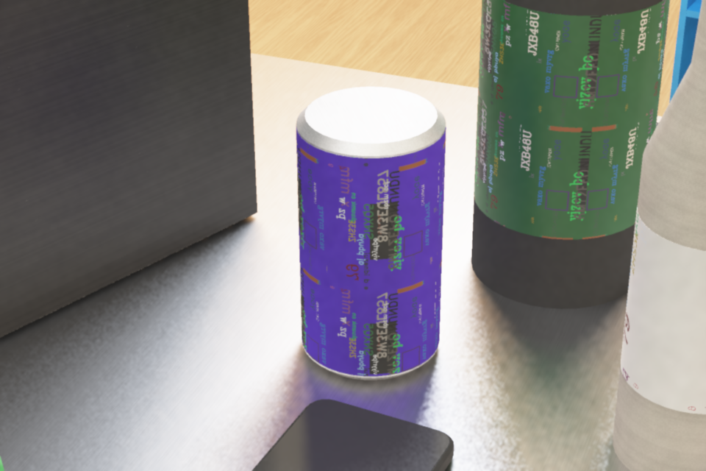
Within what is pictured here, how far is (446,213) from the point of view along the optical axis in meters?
0.805

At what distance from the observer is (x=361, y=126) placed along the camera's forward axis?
62.1cm

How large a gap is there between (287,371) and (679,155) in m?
0.226

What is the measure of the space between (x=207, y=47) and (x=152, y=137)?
54mm

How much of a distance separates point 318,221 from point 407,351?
0.077 metres

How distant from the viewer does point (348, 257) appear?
24.86 inches

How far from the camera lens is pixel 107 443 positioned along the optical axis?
0.628 metres

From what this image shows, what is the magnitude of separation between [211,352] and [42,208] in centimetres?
10.6

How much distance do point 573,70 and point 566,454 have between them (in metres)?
0.173

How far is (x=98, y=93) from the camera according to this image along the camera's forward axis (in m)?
0.687

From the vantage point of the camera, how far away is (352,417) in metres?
0.629

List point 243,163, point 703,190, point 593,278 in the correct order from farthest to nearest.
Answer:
1. point 243,163
2. point 593,278
3. point 703,190

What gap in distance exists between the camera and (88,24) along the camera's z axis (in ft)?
2.192

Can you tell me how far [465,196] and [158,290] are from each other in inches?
7.52

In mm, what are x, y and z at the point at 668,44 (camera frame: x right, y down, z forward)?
(607, -367, 2770)

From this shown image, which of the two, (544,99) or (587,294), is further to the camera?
(587,294)

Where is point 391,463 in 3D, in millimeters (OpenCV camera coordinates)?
(16, 95, 602)

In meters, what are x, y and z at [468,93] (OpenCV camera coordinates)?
(0.076, -0.093, 0.945)

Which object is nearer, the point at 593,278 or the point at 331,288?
the point at 331,288

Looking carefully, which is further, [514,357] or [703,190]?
[514,357]

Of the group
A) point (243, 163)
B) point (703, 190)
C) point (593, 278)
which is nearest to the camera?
point (703, 190)

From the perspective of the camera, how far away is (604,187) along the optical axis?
2.256 ft

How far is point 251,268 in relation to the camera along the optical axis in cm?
75.4
